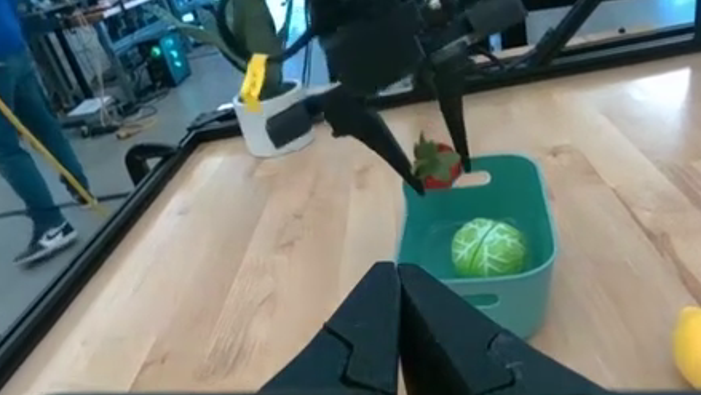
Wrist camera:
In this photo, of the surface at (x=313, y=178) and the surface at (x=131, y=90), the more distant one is the surface at (x=131, y=90).
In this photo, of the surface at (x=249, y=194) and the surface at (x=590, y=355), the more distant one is the surface at (x=249, y=194).
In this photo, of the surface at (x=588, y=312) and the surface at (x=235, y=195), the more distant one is the surface at (x=235, y=195).
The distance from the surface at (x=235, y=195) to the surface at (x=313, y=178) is 3.7 inches.
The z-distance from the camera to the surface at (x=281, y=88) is 26.9 inches.
